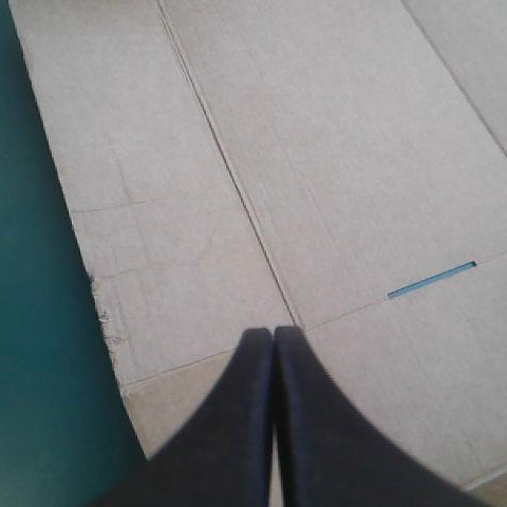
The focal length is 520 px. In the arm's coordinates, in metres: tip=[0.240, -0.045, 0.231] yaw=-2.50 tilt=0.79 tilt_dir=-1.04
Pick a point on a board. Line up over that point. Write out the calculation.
Board: at (358, 160)
Where the gripper would land: (241, 419)
Gap right in the image ≈ 0.078 m
Gap up in the image ≈ 0.156 m
Image right, in the arm's axes = (cos(yaw), sin(yaw)) = (cos(-2.50), sin(-2.50)) = (-0.801, -0.598)
Image up, in the arm's axes = (-sin(yaw), cos(yaw)) = (0.598, -0.801)
Move = gap right × image right + gap up × image up = 0.078 × (-0.801, -0.598) + 0.156 × (0.598, -0.801) = (0.031, -0.172) m
New position = tip + move = (0.240, -0.045) + (0.031, -0.172) = (0.271, -0.217) m
Length of the move = √(0.031² + (-0.172)²) = 0.175 m
Lined up before the move (within 0.02 m)? 0.175 ≥ 0.02, so no
